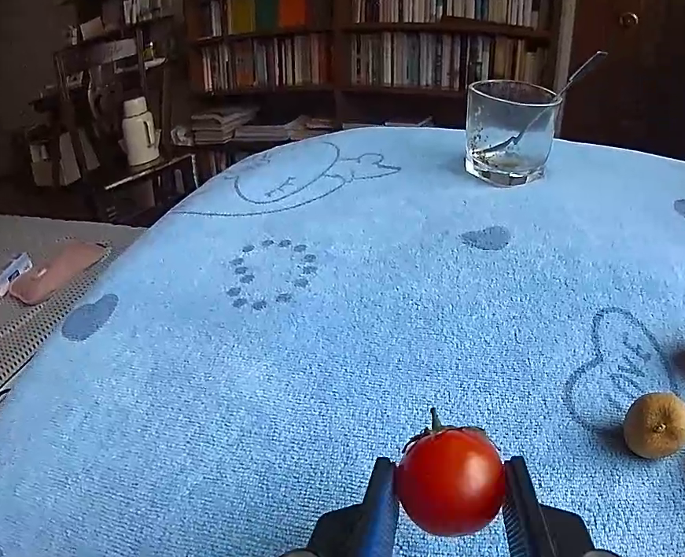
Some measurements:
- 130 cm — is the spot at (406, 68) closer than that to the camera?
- no
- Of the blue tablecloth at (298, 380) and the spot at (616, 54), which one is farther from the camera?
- the spot at (616, 54)
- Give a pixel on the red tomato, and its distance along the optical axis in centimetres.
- (451, 481), 9.9 cm
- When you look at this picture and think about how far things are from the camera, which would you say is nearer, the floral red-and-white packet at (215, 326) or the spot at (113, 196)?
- can't see any floral red-and-white packet
